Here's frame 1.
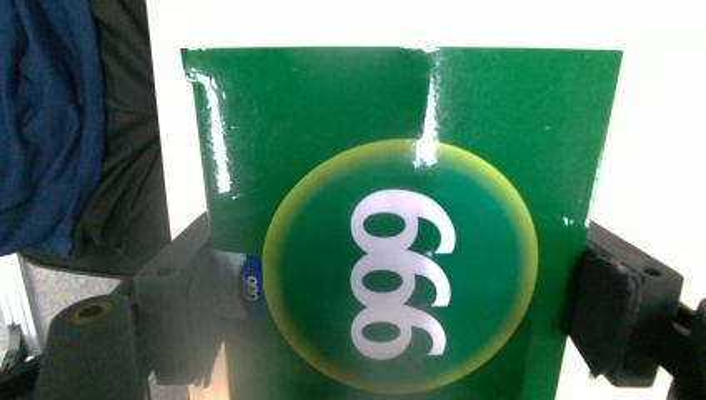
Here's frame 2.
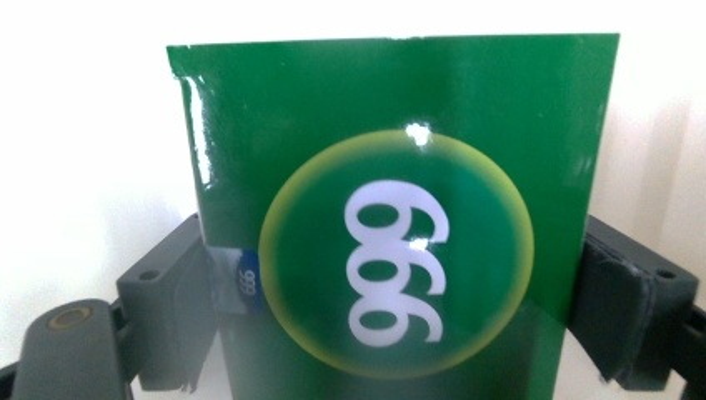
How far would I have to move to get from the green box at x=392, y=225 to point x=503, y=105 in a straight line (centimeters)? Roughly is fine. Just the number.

3

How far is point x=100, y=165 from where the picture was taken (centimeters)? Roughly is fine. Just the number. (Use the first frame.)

36

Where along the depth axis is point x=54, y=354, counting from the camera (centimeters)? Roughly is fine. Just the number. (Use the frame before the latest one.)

5

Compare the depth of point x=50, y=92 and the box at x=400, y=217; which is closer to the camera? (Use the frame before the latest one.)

box at x=400, y=217

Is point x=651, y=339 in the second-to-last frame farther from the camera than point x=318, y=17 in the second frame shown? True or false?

false

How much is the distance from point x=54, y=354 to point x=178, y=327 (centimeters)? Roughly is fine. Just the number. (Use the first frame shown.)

2

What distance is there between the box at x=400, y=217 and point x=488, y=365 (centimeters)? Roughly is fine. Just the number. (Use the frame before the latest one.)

4

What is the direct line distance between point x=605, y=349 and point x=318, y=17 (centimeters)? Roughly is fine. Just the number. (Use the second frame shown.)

12

